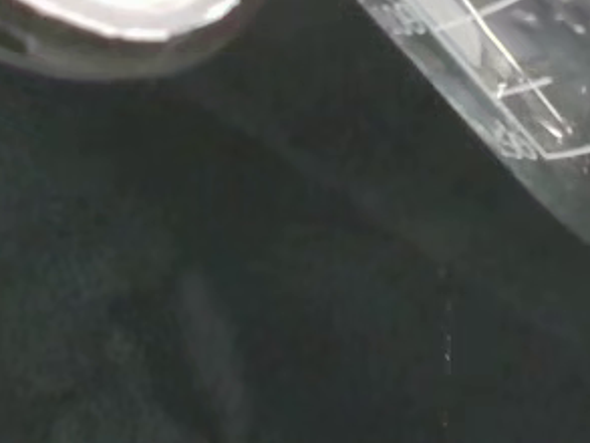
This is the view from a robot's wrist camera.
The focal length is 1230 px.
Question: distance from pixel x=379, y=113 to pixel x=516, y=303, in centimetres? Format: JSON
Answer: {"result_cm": 6}

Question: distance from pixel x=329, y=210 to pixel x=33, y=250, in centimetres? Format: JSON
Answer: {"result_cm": 6}

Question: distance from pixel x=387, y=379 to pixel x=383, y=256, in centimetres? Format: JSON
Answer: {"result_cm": 3}

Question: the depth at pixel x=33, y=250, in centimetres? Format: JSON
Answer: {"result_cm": 27}

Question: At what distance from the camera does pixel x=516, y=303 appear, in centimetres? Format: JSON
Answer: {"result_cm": 30}

